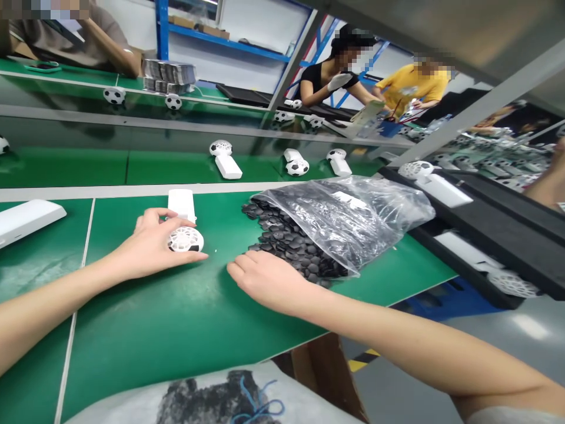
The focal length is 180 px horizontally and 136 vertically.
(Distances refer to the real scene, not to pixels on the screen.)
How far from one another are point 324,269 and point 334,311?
0.127 m

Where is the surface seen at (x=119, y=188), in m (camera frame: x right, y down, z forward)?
(-0.315, -0.061, 0.287)

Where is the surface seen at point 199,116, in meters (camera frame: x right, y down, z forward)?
(-0.478, -0.760, 0.986)

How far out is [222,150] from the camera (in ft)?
1.552

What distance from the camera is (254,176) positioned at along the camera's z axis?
4.568 feet

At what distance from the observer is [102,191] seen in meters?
0.263

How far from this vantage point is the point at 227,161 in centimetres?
45.8

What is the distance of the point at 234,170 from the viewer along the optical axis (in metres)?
0.440

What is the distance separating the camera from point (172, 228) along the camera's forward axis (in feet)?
0.705

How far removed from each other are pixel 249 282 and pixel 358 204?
342 mm

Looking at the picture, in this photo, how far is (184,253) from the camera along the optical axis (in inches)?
8.27

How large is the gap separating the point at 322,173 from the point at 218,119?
821 mm

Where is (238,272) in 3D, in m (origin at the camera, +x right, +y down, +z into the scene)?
(-0.055, 0.102, 0.229)

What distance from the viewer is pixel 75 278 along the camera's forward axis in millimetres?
129

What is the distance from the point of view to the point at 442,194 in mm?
554
